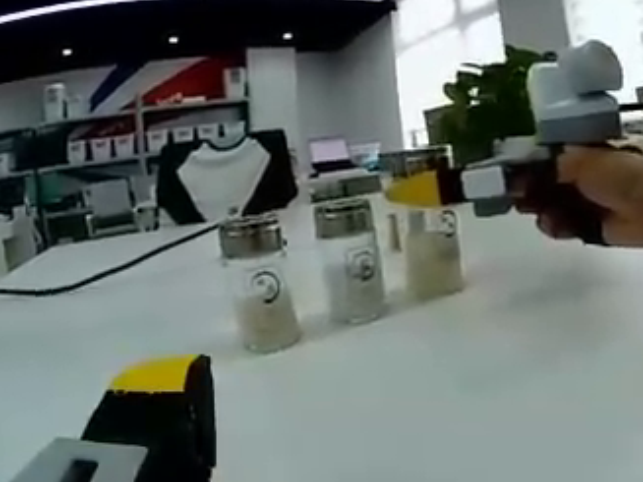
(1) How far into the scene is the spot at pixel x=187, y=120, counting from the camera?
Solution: 4.846 m
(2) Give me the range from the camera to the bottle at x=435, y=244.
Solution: 0.320 m
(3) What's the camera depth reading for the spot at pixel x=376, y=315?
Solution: 0.306 m
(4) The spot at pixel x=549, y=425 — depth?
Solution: 0.143 m
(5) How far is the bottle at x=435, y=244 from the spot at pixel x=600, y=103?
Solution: 0.167 m
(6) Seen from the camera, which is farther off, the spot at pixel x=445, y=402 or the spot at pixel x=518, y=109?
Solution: The spot at pixel x=518, y=109
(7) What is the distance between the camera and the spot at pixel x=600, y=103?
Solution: 0.215 m
